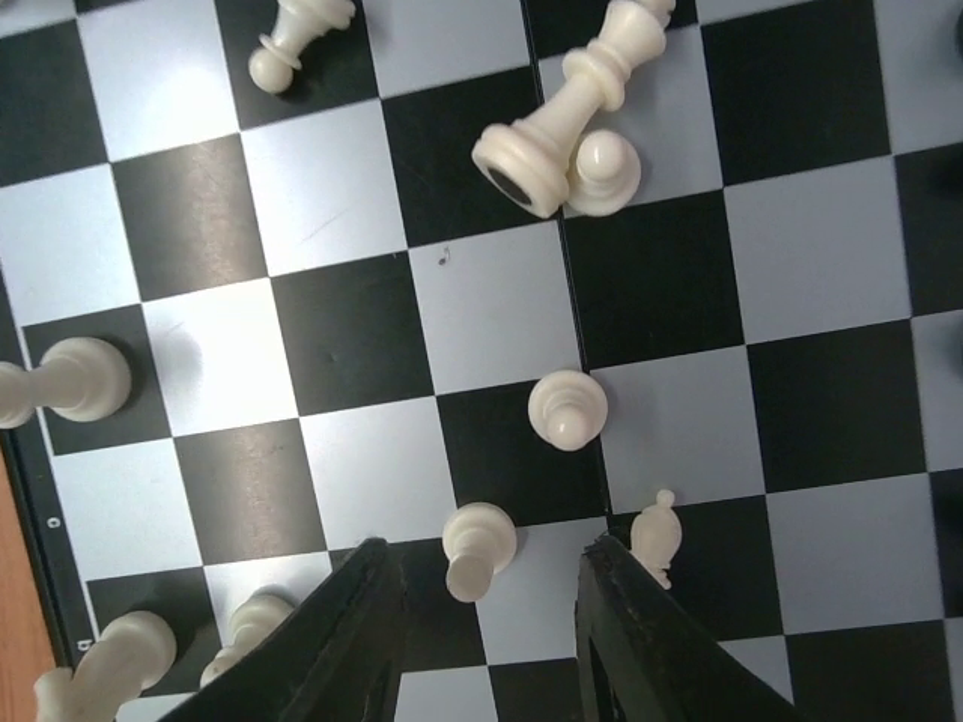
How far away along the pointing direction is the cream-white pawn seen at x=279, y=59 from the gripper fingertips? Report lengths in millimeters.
59 mm.

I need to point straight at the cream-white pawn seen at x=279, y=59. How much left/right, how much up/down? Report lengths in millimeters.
43 mm to the left, then 75 mm up.

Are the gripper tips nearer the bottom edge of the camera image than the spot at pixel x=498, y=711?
No.

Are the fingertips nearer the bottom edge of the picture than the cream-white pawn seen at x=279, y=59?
Yes.

